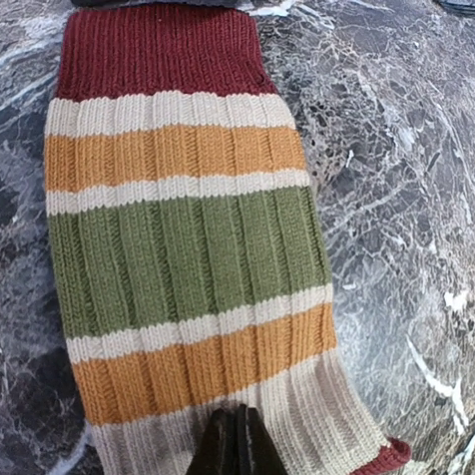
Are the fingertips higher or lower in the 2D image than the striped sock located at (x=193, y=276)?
lower
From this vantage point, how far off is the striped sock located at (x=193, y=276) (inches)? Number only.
3.8
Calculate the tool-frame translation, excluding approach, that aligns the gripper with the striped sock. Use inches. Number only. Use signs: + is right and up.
-0.5, +1.4
